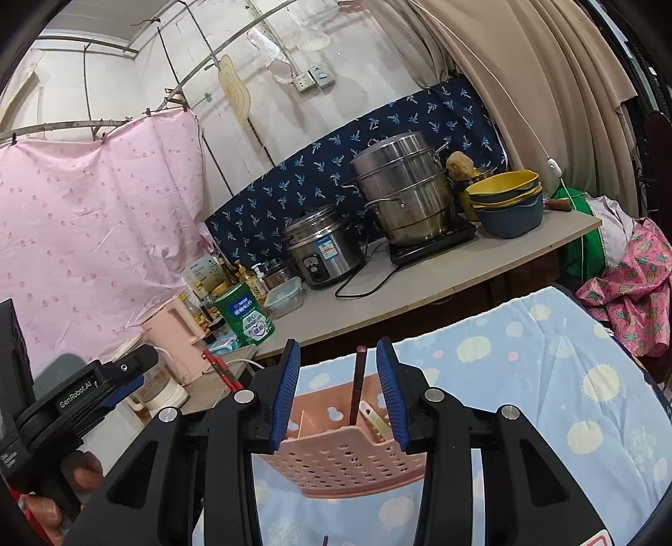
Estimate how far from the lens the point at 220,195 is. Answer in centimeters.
126.1 cm
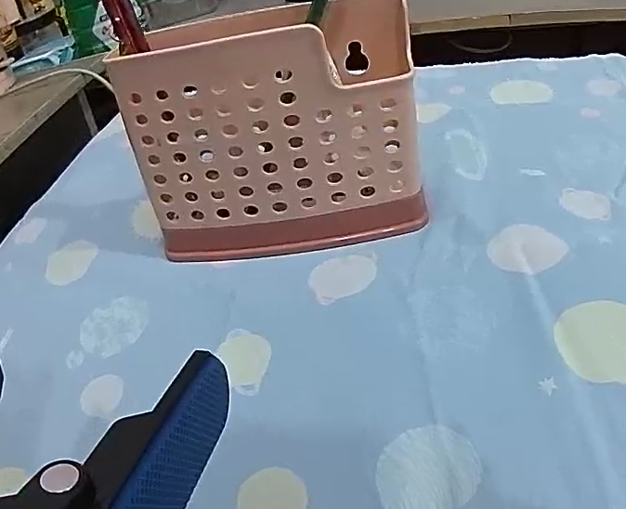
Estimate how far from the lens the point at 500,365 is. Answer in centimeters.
27.0 cm
